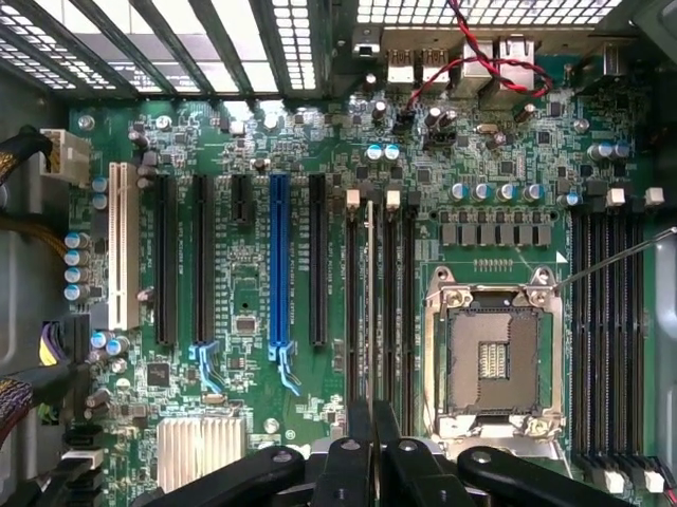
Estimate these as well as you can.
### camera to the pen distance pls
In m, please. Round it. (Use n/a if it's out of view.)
n/a

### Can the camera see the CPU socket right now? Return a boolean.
True

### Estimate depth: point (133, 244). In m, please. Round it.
It's roughly 0.22 meters from the lens.

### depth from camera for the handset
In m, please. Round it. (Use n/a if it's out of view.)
n/a

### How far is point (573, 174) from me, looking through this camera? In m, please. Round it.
Depth: 0.23 meters.

